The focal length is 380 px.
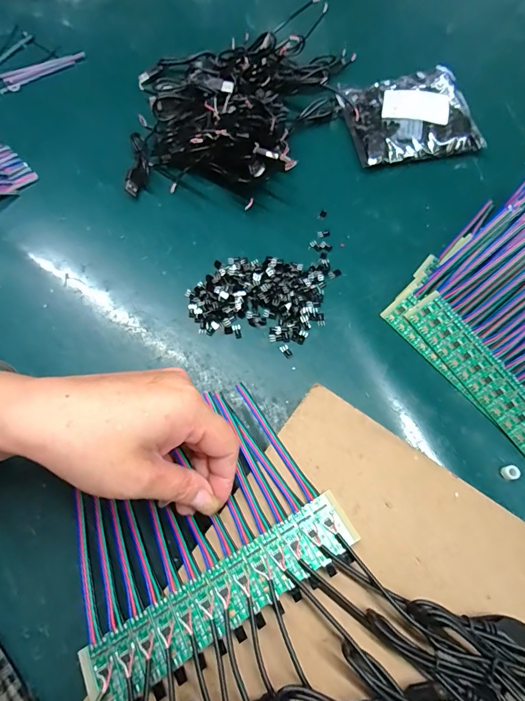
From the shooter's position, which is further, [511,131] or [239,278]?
[511,131]

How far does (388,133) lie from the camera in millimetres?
406

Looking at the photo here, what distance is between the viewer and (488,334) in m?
0.301

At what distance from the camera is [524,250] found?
0.962ft

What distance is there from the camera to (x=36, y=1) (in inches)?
22.00

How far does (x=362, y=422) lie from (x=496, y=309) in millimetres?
146

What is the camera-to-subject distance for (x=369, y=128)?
0.416m

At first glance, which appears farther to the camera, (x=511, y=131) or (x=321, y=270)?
(x=511, y=131)

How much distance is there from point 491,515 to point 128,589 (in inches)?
8.97

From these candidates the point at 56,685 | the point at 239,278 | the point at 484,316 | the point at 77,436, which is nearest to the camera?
the point at 77,436

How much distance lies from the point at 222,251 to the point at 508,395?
274 millimetres

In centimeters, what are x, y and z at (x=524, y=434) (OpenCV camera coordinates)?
(19.9, 6.4, 28.7)

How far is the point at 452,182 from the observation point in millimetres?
404

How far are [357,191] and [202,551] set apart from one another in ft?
1.191

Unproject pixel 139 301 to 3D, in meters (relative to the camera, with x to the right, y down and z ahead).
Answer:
(-0.112, -0.044, 0.345)

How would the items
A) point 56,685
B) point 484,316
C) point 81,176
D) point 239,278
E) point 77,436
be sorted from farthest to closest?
1. point 81,176
2. point 239,278
3. point 484,316
4. point 56,685
5. point 77,436

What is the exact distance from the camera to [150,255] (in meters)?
0.367

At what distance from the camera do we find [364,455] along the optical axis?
0.255m

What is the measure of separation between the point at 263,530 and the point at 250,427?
8.2 cm

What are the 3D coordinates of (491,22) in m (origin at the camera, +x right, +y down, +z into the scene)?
(0.309, -0.443, 0.509)

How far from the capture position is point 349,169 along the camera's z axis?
0.410 meters

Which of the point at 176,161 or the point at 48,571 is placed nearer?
the point at 48,571

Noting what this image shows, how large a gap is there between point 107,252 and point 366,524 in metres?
0.325
